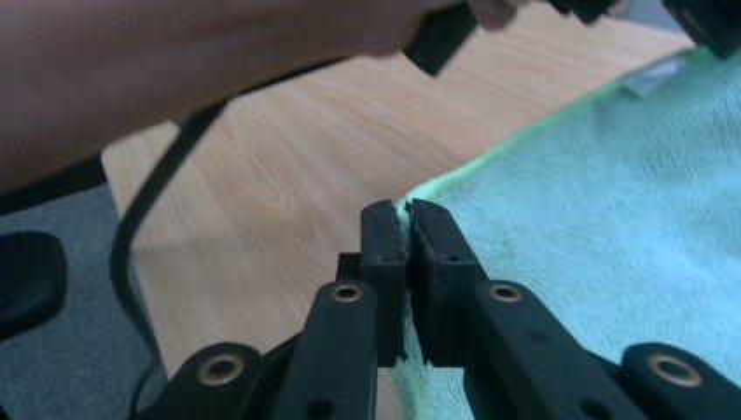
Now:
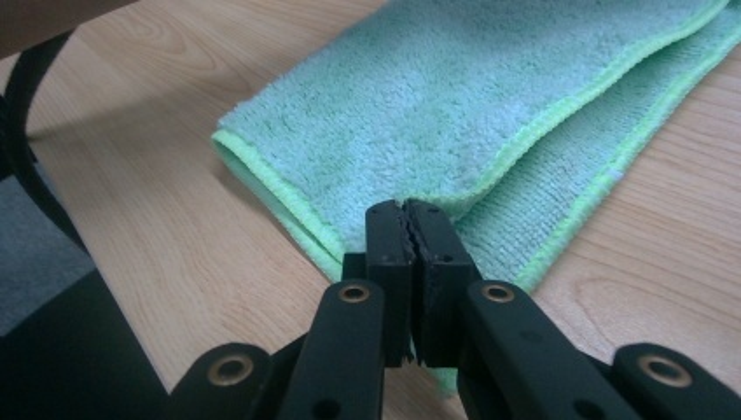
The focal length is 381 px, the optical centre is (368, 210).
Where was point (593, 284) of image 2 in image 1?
out of view
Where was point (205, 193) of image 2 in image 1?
out of view
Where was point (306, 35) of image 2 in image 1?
hidden
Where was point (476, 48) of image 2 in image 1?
hidden
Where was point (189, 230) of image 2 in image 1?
out of view
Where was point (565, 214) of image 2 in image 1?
out of view
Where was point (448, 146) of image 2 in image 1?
out of view
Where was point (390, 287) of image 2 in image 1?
on the gripper
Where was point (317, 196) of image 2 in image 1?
out of view
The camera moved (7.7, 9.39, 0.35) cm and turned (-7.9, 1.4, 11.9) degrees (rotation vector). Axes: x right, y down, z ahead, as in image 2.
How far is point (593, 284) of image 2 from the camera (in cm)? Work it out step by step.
Match in image 1: out of view, so can't triangulate
Depth by eye ≈ 11.5 cm
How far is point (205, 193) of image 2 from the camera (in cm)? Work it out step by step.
Match in image 1: out of view, so can't triangulate
Depth by eye ≈ 15.6 cm
